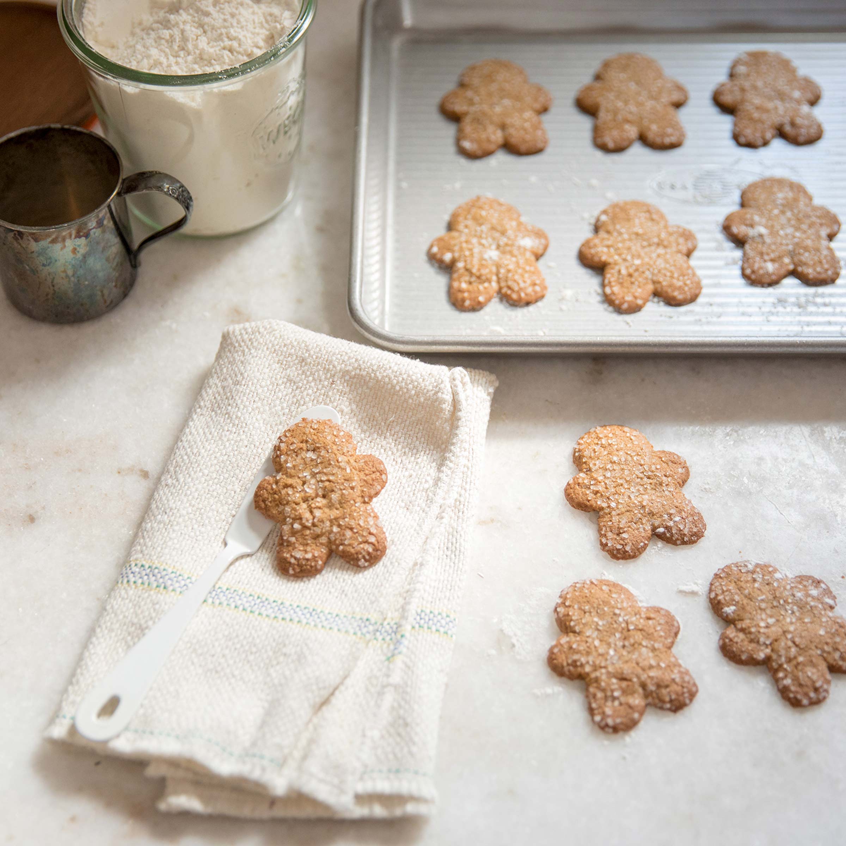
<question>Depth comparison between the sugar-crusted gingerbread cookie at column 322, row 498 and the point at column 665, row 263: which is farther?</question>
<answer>The more distant is the point at column 665, row 263.</answer>
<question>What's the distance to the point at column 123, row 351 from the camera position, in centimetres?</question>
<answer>The depth is 63 cm.</answer>
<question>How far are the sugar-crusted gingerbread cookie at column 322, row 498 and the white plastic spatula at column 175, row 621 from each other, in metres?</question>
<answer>approx 0.08 m</answer>
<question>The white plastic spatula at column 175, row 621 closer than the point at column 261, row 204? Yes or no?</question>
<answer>yes</answer>
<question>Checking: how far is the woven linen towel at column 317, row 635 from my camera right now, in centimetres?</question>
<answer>I'd say 52 cm.</answer>
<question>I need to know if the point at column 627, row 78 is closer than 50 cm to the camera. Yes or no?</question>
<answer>no</answer>
